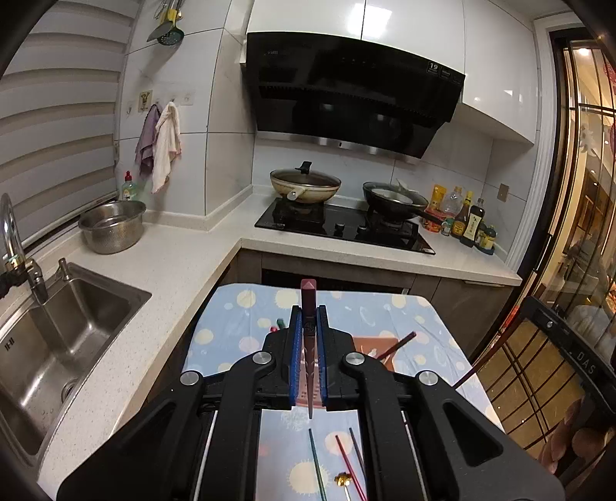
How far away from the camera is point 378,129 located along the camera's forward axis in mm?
1024

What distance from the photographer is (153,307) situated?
442 millimetres

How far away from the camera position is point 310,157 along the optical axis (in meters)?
1.235

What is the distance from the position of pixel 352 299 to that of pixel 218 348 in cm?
39.0

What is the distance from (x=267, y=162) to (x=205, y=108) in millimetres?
646

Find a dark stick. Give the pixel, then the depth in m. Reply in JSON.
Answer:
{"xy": [398, 344], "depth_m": 0.301}

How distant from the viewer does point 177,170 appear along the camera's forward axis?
0.723 meters

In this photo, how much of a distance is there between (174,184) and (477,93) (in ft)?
4.258

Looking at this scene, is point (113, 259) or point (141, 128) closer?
point (113, 259)

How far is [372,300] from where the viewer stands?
676 millimetres

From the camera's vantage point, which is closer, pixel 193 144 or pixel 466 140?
pixel 193 144

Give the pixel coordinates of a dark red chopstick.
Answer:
(309,308)

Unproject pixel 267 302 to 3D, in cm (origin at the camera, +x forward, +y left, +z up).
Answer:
(60.6, 10.8, -13.7)

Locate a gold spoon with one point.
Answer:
(342, 479)

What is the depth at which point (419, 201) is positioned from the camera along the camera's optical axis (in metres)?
0.963

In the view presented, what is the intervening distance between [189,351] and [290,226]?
0.634 m

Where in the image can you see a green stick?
[316,462]

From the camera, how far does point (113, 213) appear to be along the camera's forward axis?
659 millimetres

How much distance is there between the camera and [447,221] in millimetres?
1154

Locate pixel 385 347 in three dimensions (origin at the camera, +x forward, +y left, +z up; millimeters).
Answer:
(376, -135, -170)

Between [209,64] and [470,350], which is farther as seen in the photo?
[470,350]

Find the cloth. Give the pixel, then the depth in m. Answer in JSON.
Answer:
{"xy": [238, 331], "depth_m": 0.509}
